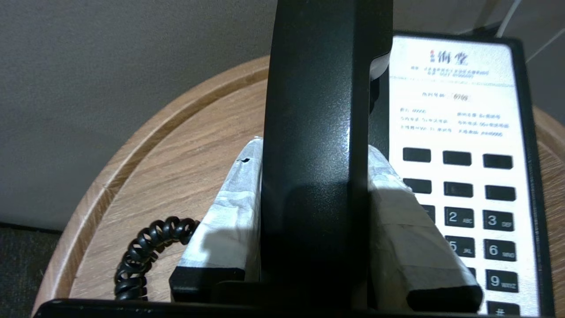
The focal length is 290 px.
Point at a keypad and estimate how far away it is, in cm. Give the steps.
Location: (460, 217)
Edges: (445, 216), (473, 218)
Apparent size = sqrt((473 - 445)**2 + (218 - 216)**2) = 28 px
Physical size ~ 1.6 cm
Depth = focal length * physical size / apparent size = 290 * 1.6 / 28 = 16.6 cm
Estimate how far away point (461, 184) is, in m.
0.165
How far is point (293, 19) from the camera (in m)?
0.106
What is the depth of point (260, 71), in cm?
24.7
